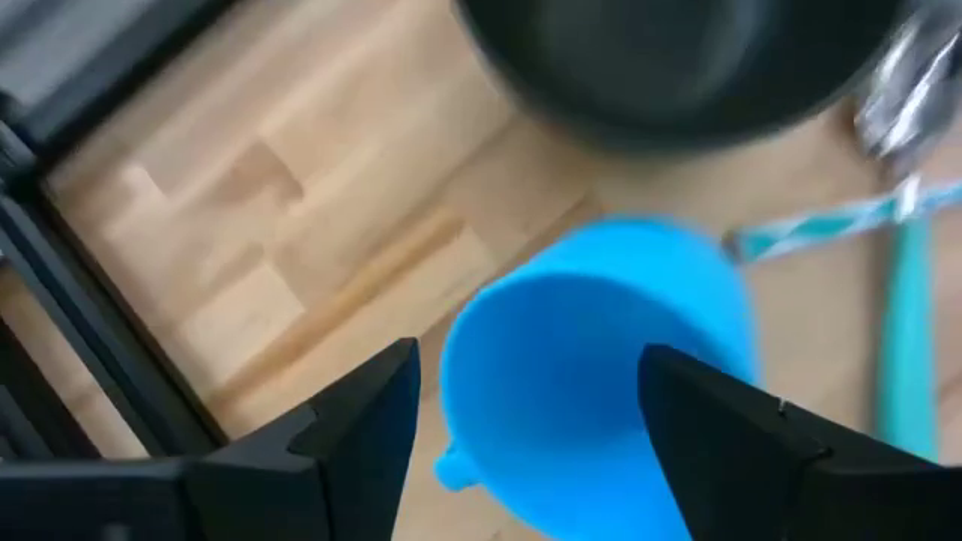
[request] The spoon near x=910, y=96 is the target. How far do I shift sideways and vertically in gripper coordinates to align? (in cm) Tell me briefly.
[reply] Shift 16.5 centimetres right and 5.7 centimetres up.
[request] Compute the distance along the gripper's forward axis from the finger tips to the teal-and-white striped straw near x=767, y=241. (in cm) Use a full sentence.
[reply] Moving straight along its axis, the tool tip reaches the level of the teal-and-white striped straw near x=767, y=241 after 10.2 centimetres.
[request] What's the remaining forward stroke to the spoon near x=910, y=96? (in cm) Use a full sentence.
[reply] The gripper's remaining advance to be level with the spoon near x=910, y=96 is 11.7 centimetres.
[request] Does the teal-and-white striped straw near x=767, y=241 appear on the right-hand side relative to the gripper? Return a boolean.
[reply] true
